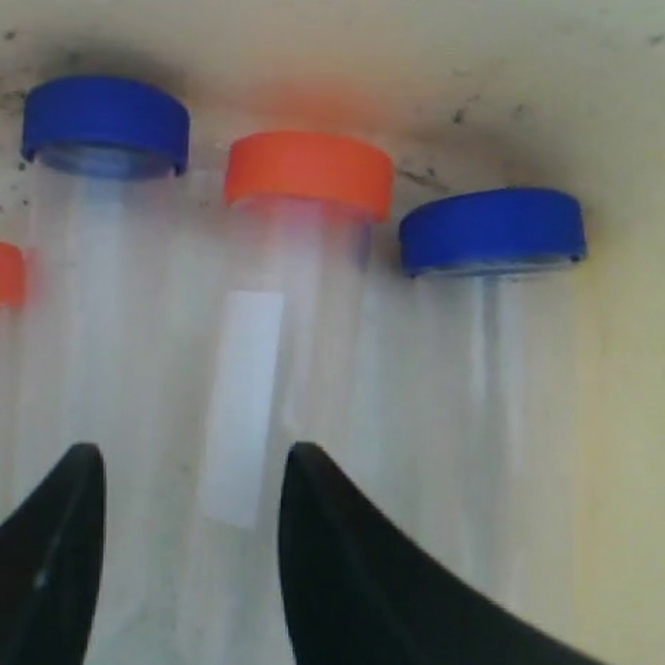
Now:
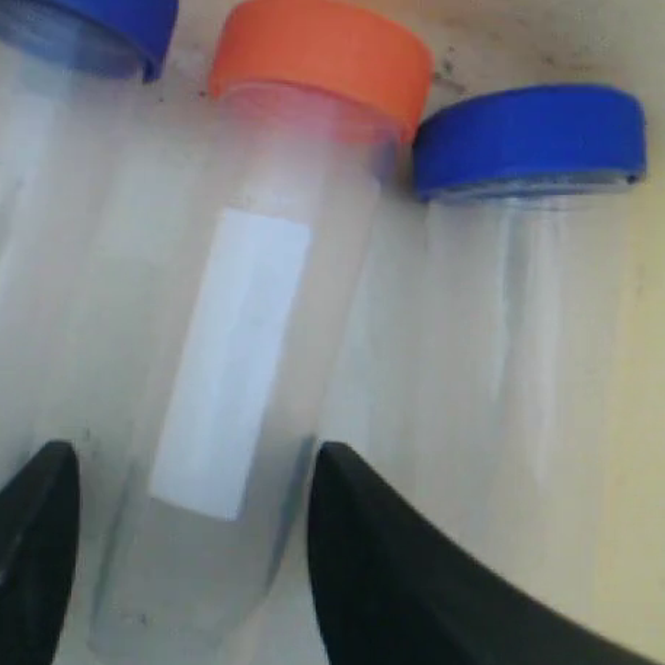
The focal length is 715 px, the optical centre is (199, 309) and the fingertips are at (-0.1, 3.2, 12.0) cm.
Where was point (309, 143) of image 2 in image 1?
[302, 237]
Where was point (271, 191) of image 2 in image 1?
[275, 274]
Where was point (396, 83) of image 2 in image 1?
[367, 190]
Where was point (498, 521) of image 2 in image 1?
[481, 530]
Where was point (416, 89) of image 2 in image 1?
[385, 193]
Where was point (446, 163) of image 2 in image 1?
[422, 249]
